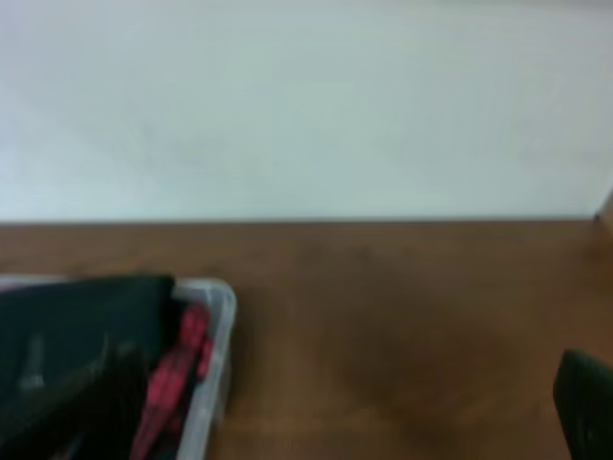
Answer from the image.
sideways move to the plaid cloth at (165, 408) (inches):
6.1 to the left
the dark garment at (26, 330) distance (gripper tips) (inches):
14.3
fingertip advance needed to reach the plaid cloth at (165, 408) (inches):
6.9
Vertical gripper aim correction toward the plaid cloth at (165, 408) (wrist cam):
down
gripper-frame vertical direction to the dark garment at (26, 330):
down
